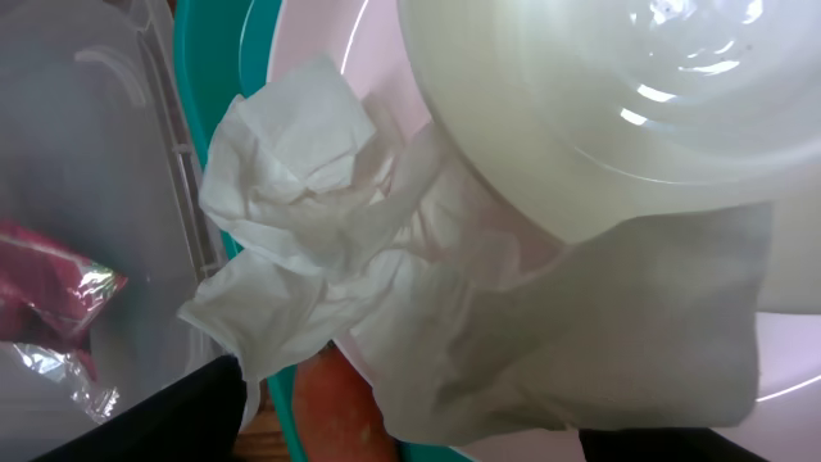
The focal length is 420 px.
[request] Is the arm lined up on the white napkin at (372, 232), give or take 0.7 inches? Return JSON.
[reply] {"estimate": false}
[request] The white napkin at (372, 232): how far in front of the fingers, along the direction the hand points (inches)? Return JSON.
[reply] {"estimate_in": 0.5}
